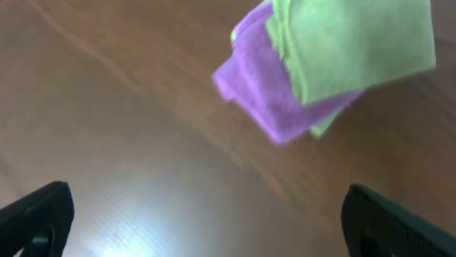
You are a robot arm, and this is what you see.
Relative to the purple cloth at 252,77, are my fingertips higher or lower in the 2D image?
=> Lower.
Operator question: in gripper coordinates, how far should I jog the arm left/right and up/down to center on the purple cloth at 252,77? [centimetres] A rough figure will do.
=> Right: 5 centimetres / down: 4 centimetres.
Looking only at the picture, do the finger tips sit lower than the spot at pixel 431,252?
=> No.
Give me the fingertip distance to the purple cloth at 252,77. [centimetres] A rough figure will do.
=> 21 centimetres.
